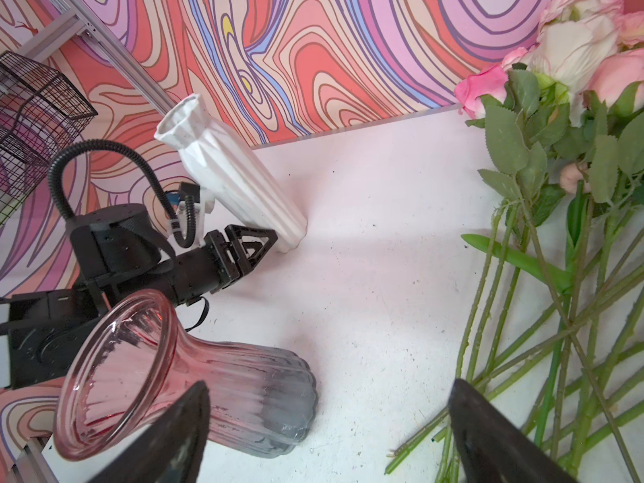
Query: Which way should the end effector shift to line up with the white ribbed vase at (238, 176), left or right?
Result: Left.
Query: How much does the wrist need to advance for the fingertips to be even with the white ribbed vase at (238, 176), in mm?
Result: 294 millimeters.
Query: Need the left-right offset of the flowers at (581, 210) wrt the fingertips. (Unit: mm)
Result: 256 millimeters right.
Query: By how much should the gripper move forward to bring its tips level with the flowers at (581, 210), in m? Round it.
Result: 0.19 meters.
